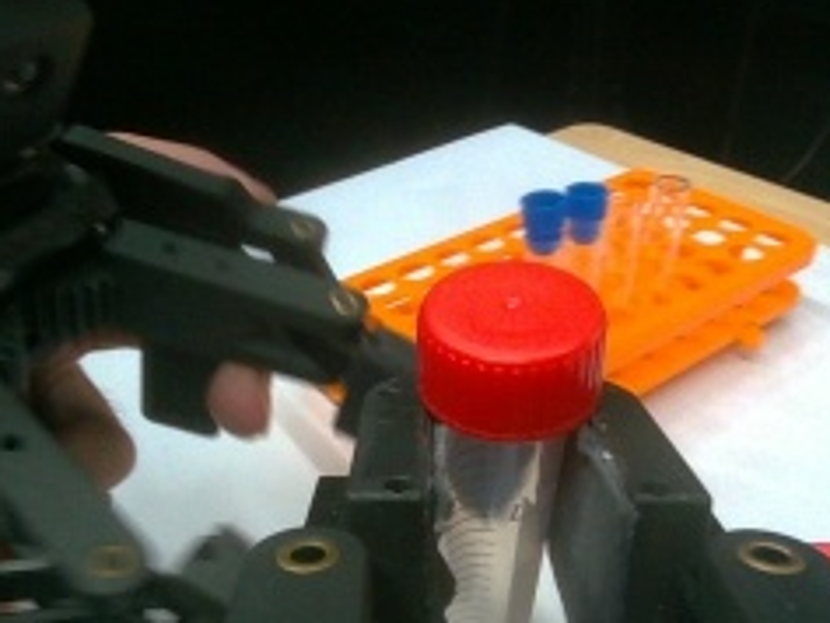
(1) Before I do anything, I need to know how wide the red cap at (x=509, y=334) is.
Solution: Roughly 18 millimetres.
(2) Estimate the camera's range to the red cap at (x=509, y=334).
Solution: The camera is 70 millimetres from the red cap at (x=509, y=334).
